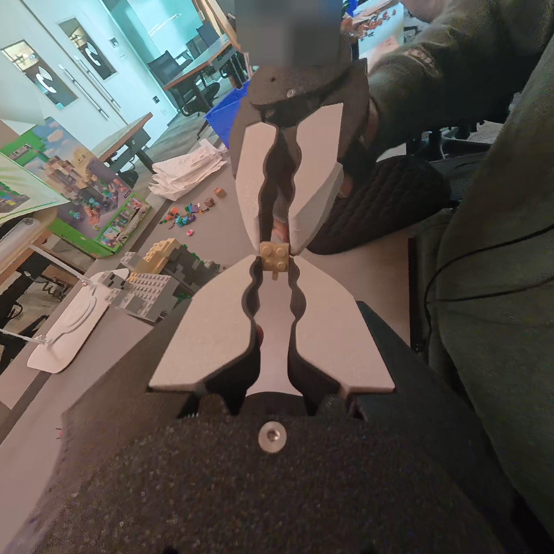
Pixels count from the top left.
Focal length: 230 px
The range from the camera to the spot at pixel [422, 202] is 264 millimeters.
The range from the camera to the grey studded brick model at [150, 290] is 247 millimeters.
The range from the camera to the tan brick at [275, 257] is 130 millimeters.
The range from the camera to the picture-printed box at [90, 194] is 566 millimeters.
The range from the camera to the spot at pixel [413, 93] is 221 millimeters.
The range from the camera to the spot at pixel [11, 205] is 370 millimeters.
